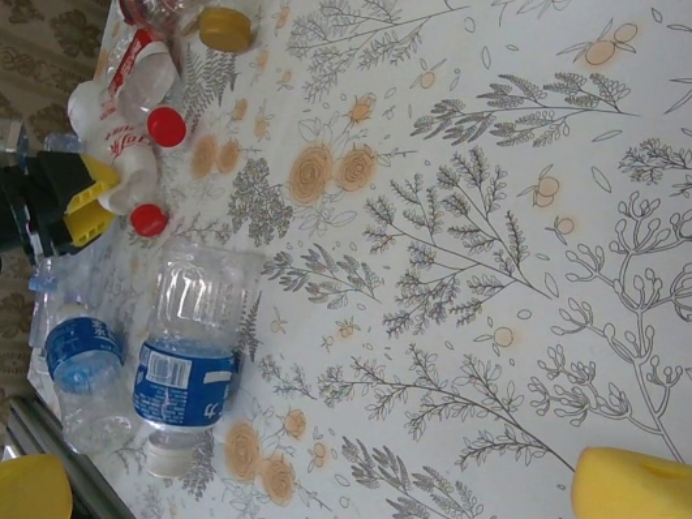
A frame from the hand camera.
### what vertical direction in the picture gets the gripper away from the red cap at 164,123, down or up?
Down.

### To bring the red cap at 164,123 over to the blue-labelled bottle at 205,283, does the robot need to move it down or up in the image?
Down.

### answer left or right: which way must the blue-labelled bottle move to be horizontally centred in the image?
Right.

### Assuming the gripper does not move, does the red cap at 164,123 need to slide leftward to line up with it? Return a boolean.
False

